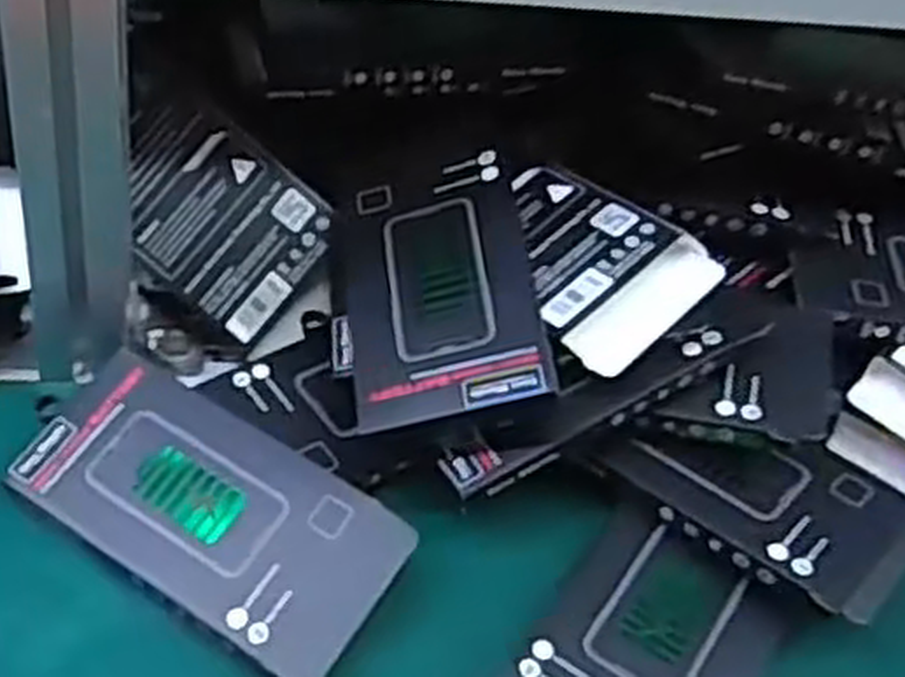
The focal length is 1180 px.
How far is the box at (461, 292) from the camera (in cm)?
49.4
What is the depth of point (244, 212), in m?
0.537
